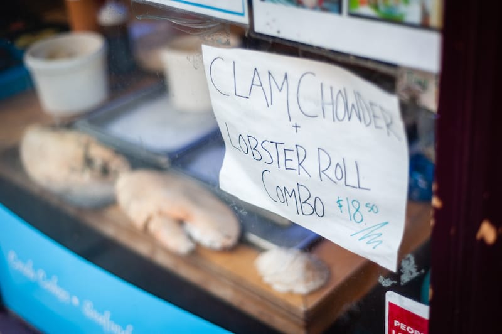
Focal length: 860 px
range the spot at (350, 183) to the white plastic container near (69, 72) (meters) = 0.517
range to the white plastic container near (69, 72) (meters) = 1.122
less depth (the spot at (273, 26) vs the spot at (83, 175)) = spot at (273, 26)
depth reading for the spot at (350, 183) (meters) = 0.741
